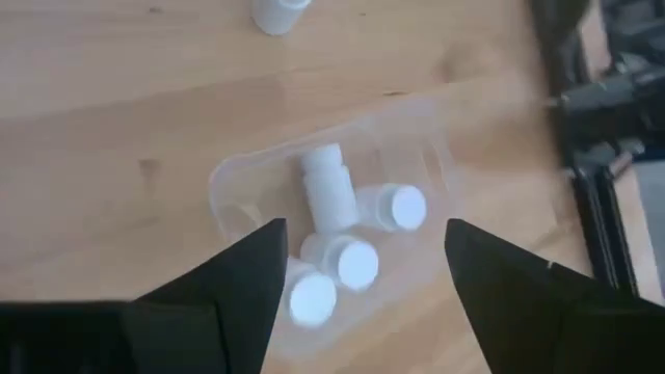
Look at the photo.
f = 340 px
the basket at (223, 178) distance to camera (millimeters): 288
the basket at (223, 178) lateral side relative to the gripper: left
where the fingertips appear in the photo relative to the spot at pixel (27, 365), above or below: above
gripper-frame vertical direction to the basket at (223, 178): down
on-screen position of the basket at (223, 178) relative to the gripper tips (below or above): above
